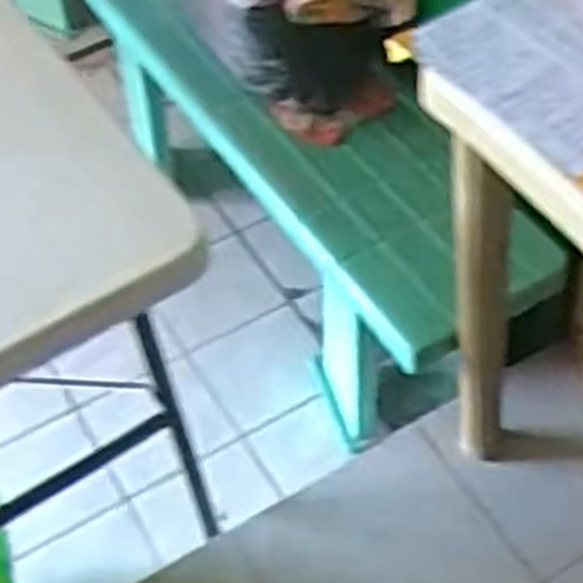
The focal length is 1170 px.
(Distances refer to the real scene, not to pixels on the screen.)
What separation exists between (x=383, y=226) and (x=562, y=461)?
0.423 metres

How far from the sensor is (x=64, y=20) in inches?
86.48

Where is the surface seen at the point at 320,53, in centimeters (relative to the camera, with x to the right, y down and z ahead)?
(3.8, -31.8, 154.6)

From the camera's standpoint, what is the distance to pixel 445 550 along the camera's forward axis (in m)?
1.558

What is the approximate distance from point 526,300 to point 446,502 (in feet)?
0.967

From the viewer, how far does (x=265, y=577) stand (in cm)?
153.8

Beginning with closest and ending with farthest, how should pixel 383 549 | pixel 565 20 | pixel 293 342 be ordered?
pixel 565 20
pixel 383 549
pixel 293 342

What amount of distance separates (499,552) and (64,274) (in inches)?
27.60

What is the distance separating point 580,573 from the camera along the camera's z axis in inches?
59.95

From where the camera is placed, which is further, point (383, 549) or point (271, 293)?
point (271, 293)

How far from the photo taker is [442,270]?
1.520 m

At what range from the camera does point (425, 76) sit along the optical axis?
1.092 meters

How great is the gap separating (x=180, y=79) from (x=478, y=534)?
2.578ft

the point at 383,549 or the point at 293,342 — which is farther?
the point at 293,342

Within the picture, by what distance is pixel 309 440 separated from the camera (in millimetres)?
1856

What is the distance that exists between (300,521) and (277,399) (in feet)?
1.152

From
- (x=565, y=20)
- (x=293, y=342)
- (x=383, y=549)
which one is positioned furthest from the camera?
(x=293, y=342)

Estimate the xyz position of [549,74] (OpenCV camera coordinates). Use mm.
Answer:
(251, -211, 1109)

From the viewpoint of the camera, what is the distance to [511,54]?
1120 millimetres

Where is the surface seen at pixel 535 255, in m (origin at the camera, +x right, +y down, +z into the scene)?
(0.317, -0.047, 1.494)

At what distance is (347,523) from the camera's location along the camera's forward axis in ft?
5.166

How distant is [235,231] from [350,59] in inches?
23.20
